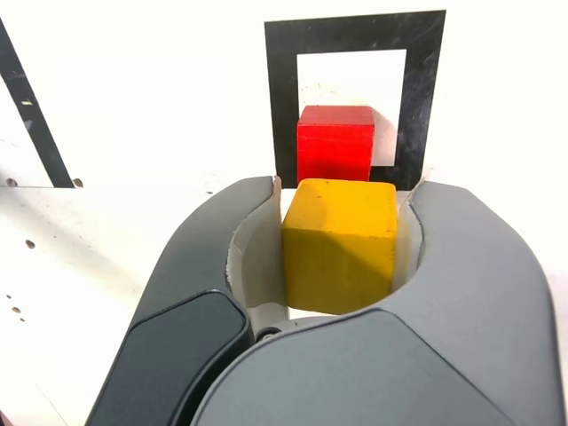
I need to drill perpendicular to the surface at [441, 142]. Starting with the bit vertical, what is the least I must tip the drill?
0°

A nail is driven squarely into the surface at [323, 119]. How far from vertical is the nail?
87°

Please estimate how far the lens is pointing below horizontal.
57°

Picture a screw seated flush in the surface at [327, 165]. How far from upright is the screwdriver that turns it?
1°

